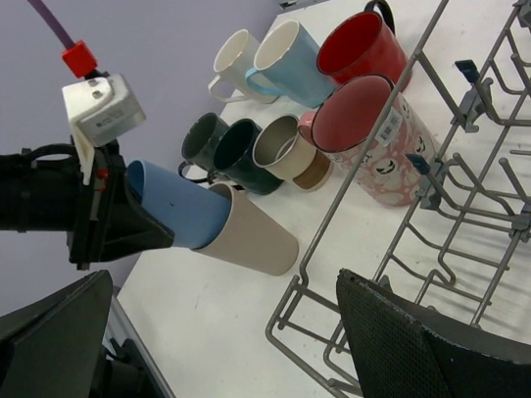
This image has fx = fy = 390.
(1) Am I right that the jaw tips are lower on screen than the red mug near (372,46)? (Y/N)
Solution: Y
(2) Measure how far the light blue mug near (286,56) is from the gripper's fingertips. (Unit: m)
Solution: about 0.438 m
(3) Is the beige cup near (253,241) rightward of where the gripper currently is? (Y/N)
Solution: Y
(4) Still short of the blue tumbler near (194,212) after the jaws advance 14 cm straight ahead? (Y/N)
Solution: Y
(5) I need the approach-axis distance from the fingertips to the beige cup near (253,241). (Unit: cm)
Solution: about 18.2 cm
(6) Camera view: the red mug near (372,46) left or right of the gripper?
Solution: right
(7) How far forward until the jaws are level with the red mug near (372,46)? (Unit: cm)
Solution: about 33.9 cm
